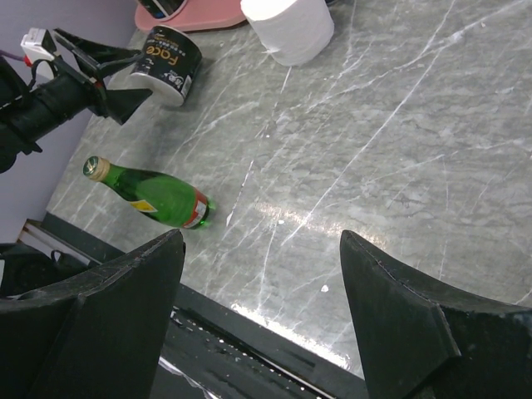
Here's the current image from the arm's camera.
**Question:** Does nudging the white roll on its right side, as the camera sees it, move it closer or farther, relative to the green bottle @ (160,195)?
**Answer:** Closer.

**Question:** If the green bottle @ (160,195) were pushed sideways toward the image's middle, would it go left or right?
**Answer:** Right.

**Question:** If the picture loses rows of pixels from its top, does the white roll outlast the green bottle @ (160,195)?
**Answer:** No.

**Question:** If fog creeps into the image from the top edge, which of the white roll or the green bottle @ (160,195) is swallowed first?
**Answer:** The white roll.

